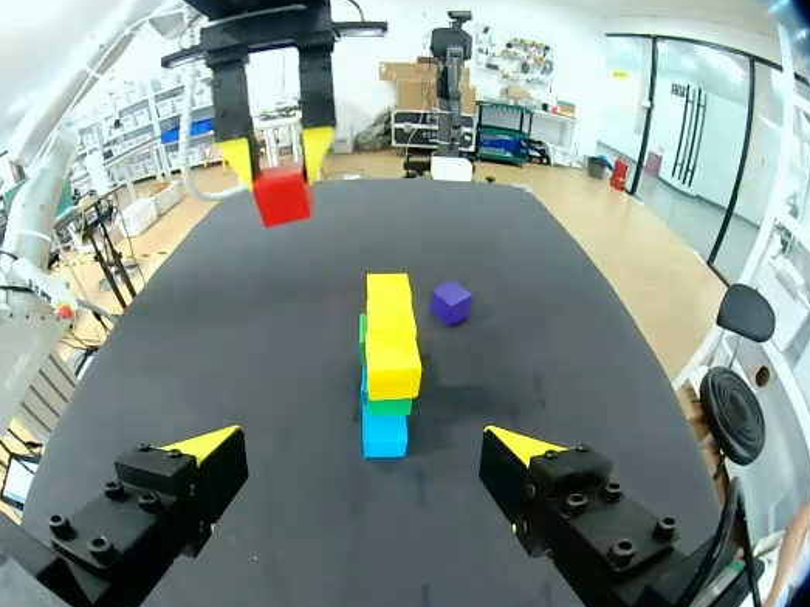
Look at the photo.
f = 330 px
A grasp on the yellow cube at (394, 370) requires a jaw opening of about 3 centimetres.
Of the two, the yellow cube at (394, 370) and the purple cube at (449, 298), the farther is the purple cube.
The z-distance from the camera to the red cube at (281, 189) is 18 centimetres.
